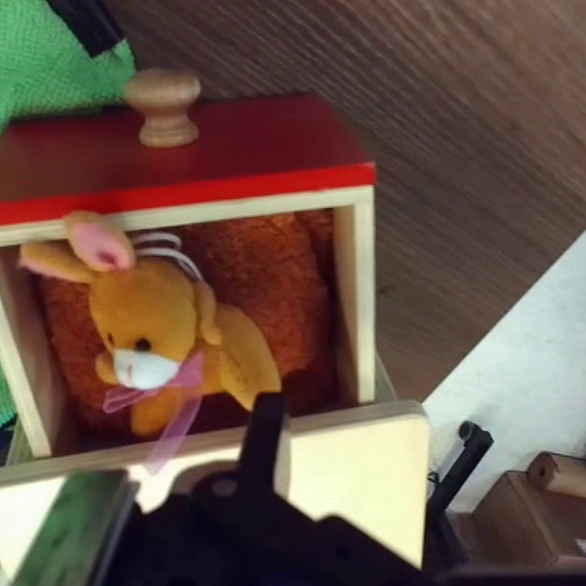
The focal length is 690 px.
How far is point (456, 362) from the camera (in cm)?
37.4
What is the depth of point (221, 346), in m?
0.222
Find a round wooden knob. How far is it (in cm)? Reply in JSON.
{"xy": [159, 90], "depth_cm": 20.1}
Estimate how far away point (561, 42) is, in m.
0.280
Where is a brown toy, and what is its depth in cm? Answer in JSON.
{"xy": [159, 317], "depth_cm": 20.3}
